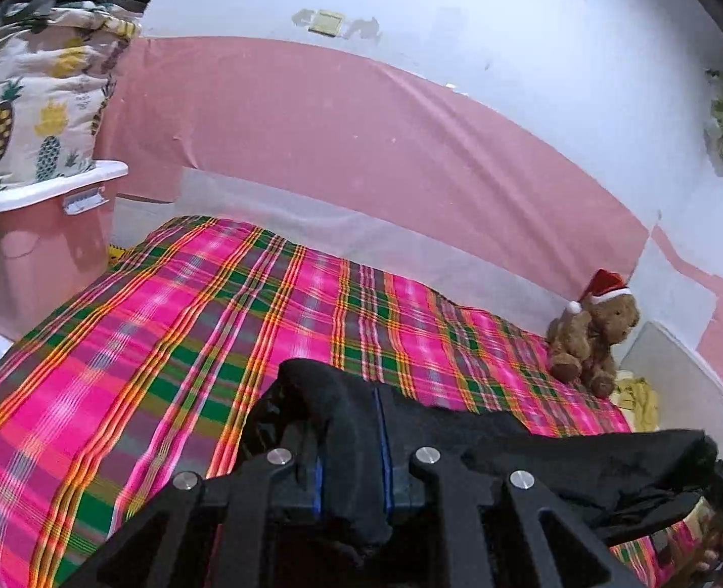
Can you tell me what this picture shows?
A black gripper is holding a piece of dark cloth over a bed with a bright plaid cover, with a teddy bear in a Santa hat and a pink storage bin nearby.
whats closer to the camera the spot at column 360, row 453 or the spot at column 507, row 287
The spot at column 360, row 453 is the nearer one.
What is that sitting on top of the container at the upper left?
A white fabric item with a pineapple print
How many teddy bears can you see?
There is one teddy bear.
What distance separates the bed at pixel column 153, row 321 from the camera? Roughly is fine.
Close to 41 centimeters.
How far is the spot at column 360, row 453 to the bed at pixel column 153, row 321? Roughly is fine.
About 46 centimeters apart.
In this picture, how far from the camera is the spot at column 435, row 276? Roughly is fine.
It's about 97 centimeters away.
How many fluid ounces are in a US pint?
There are 16 US fluid ounces in a US pint.
